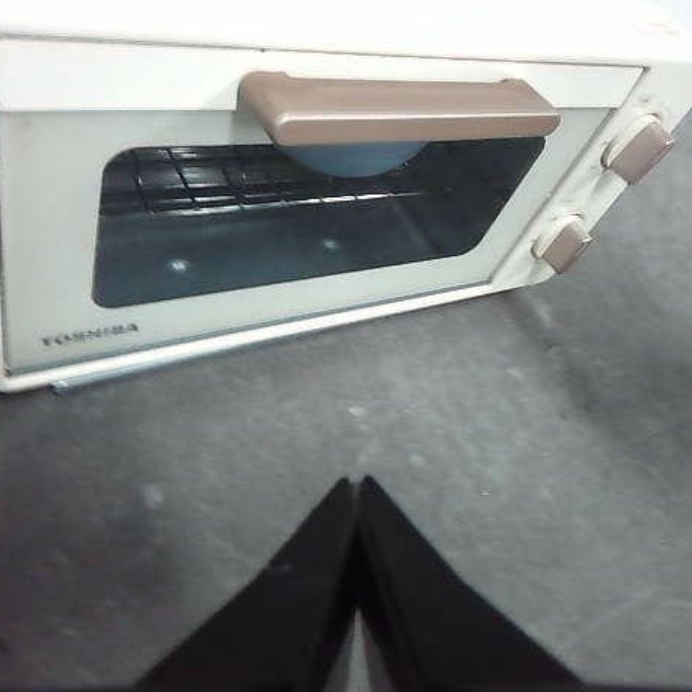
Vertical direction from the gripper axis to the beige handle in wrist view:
Up
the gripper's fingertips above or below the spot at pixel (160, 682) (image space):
Above
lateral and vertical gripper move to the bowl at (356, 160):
2 millimeters to the left; 37 millimeters up
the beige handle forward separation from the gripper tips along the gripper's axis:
151 millimeters
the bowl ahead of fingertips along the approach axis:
195 millimeters
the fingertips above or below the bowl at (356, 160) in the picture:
Below
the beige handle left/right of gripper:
Right
